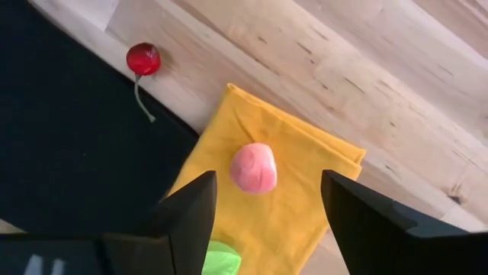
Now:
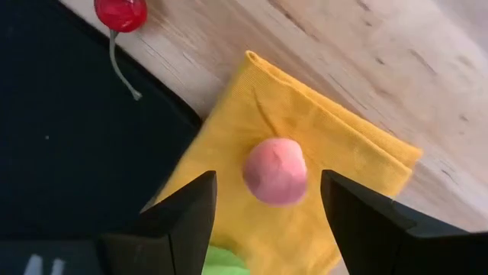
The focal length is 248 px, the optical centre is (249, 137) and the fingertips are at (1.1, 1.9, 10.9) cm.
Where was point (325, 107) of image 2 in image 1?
[287, 120]
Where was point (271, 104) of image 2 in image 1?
[248, 120]
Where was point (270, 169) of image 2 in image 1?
[250, 167]
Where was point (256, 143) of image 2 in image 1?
[238, 148]
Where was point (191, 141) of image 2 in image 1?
[191, 150]
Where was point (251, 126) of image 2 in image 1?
[234, 136]
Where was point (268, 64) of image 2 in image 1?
[244, 92]
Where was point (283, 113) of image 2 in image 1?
[257, 126]
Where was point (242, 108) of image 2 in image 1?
[227, 123]
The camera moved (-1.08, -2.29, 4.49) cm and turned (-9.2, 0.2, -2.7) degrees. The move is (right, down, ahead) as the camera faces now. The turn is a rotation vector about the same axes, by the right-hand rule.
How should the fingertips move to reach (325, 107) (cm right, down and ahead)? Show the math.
Same point in image 1: (287, 120)
Lens distortion: small
Corrected for the turn = (287, 120) rotated by (9.2, -0.2, 2.7) degrees = (289, 81)
Disparity in x = 289 − 325 = -36 px
Pixels from centre = 289 − 249 = 40 px
Depth = (focal length × move right − pixels from centre × move ahead) ÷ disparity = (248 × (-1.08) − 40 × 4.49) ÷ (-36) = (-267.84 − 179.6) ÷ (-36) = -447.44 ÷ (-36) = 12.4 cm
Right of the camera = (x − centre x) × depth ÷ focal length = (325 − 249) × 12.4 ÷ 248 = 3.8 cm
Down from the camera = (y − centre y) × depth ÷ focal length = (107 − 137) × 12.4 ÷ 248 = -1.5 cm
From the fingertips = (right, down, depth) − fingertips = (3.8, -1.5, 12.4) − (1.1, 1.9, 10.9) = (2.7, -3.4, 1.5) cm
Between the fingers? no
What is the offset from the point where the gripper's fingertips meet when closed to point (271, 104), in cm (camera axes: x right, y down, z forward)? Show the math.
Same point in image 1: (248, 120)
Lens distortion: small
Corrected for the turn = (248, 120) rotated by (9.2, -0.2, 2.7) degrees = (249, 79)
Disparity in y = 79 − 104 = -25 px
Pixels from centre = 79 − 137 = -58 px
Depth = (focal length × move down − pixels from centre × move ahead) ÷ disparity = (248 × (-2.29) − (-58) × 4.49) ÷ (-25) = (-567.92 − (-260.42)) ÷ (-25) = -307.5 ÷ (-25) = 12.3 cm
Right of the camera = (x − centre x) × depth ÷ focal length = (271 − 249) × 12.3 ÷ 248 = 1.1 cm
Down from the camera = (y − centre y) × depth ÷ focal length = (104 − 137) × 12.3 ÷ 248 = -1.6 cm
From the fingertips = (right, down, depth) − fingertips = (1.1, -1.6, 12.3) − (1.1, 1.9, 10.9) = (0.0, -3.5, 1.4) cm
Between the fingers? no
